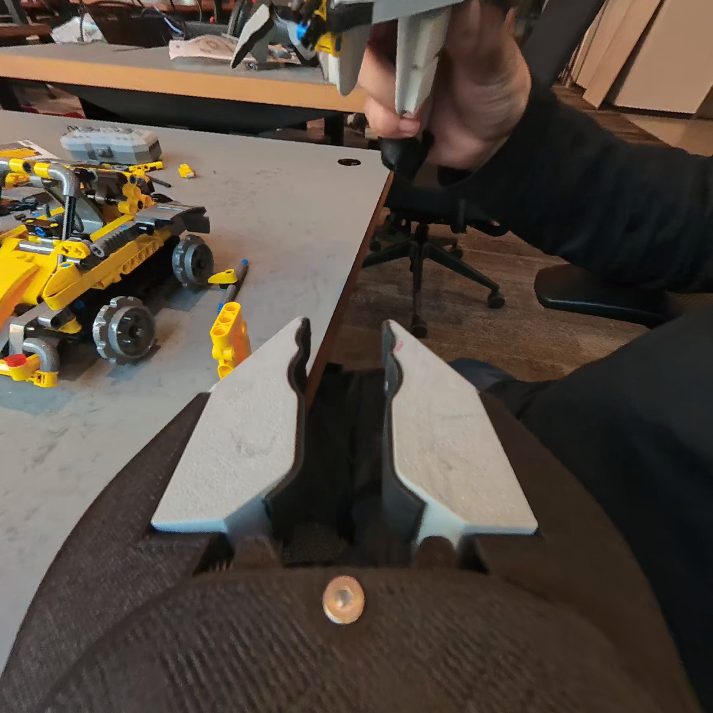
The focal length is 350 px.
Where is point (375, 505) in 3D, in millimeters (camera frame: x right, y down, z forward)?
(14, 114, 269)

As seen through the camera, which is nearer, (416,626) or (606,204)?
(416,626)

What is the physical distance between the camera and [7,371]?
16.8 centimetres

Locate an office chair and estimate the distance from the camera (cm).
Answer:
[422,246], 134.5 cm

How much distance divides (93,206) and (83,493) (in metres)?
0.17

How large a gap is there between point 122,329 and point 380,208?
33.0 centimetres

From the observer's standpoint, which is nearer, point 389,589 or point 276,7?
point 389,589

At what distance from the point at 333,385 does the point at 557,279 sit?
278 mm

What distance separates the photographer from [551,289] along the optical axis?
0.39m

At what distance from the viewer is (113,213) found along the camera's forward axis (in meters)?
0.25

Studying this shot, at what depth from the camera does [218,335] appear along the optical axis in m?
0.14

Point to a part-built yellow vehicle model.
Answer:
(57,263)

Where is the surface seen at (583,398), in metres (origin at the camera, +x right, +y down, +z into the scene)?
(0.126, 0.023, 0.198)

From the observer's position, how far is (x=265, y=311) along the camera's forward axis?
10.04 inches

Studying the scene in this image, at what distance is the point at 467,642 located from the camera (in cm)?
4.6

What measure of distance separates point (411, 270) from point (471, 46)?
124.8 centimetres

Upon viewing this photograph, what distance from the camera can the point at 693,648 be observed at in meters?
0.12

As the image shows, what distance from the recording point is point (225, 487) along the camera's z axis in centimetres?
6.9

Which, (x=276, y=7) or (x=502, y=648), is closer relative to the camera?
(x=502, y=648)
